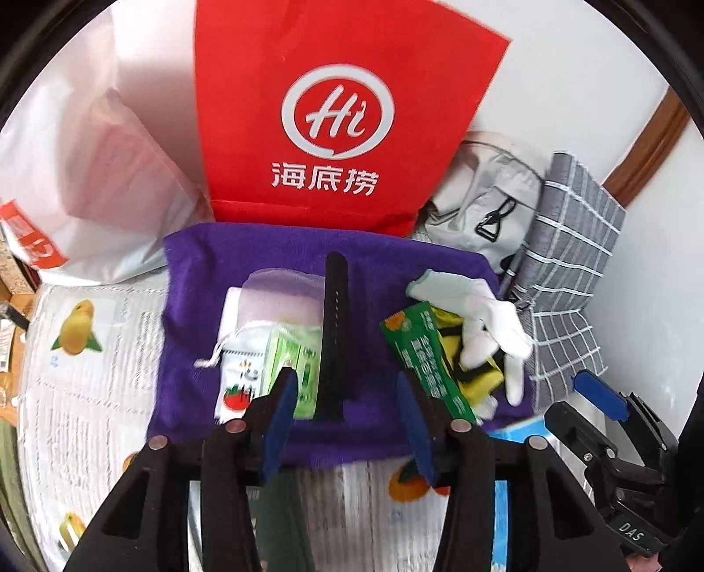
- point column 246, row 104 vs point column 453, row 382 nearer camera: point column 246, row 104
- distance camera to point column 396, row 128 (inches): 7.1
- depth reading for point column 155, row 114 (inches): 7.6
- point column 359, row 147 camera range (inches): 7.6
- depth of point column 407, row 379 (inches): 4.0
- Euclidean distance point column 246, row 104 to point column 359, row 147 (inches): 3.9
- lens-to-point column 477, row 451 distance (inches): 2.4
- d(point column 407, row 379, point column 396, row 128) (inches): 7.4
